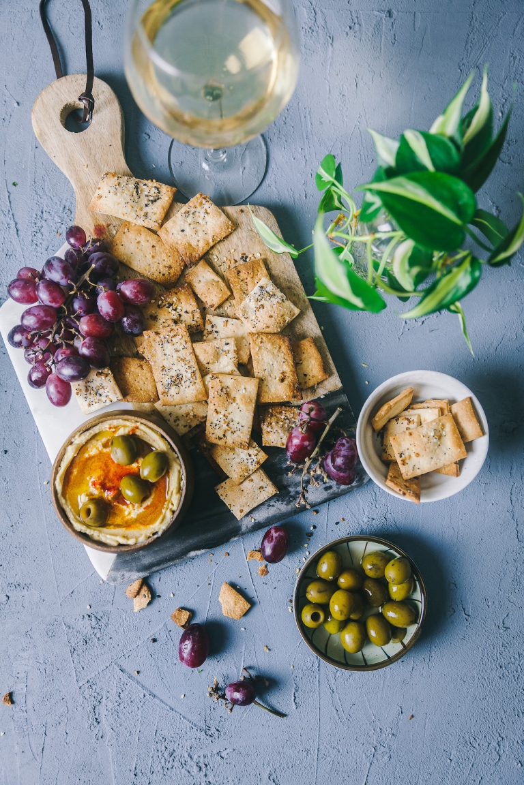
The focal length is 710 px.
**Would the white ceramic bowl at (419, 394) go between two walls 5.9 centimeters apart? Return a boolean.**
False

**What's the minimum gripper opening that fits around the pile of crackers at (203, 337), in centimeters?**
17.9 centimeters

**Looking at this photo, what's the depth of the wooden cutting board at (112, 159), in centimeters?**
55.5 centimeters

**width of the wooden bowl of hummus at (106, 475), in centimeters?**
10.2 centimeters

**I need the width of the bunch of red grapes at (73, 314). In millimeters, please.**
103 millimeters

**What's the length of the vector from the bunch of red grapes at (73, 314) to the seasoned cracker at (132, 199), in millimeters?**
99 millimeters

